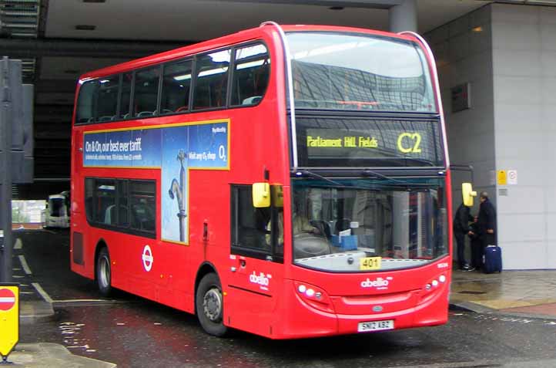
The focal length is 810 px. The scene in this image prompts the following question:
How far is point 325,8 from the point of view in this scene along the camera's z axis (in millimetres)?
18562

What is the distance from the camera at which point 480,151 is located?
1853 centimetres

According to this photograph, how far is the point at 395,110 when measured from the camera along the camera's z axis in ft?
32.0

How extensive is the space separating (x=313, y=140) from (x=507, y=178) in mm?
9961

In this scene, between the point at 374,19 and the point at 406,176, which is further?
the point at 374,19

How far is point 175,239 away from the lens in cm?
1195

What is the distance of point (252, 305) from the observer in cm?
977

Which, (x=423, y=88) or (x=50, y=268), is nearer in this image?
(x=423, y=88)

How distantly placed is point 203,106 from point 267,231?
2506mm

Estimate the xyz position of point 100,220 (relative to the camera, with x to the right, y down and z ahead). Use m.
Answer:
(-3.32, 0.68, 15.12)

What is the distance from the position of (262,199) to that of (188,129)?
283cm

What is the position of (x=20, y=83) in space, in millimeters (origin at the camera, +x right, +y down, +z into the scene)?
(-3048, -1184, 9578)

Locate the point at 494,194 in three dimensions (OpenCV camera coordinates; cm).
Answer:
(481, 24, 1803)

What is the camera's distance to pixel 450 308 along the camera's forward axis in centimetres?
1373

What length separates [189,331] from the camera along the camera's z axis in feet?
37.9

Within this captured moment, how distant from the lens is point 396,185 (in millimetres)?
9602

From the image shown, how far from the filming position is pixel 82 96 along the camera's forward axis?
16.0 meters

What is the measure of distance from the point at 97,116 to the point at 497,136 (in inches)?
344

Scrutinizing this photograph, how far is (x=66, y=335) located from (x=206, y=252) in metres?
2.29

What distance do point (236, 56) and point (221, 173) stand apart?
5.01 ft

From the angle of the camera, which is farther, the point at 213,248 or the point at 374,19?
the point at 374,19

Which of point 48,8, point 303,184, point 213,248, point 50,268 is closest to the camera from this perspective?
point 303,184

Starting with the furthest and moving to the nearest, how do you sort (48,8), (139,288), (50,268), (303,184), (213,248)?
(50,268) → (48,8) → (139,288) → (213,248) → (303,184)
